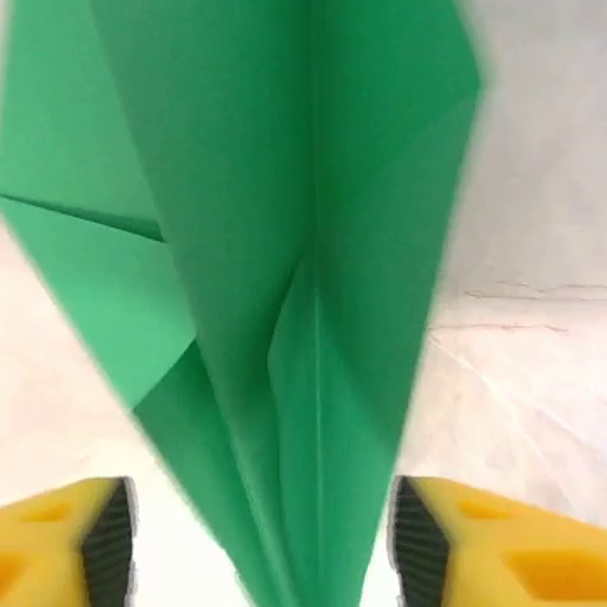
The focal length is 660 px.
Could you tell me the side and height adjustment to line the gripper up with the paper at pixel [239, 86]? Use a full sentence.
Relative to where the gripper currently aims, the paper lies 0.4 cm left and 4.9 cm up.

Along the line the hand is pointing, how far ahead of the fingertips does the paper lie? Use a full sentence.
The along-axis distance from the fingertips to the paper works out to 5.2 cm.

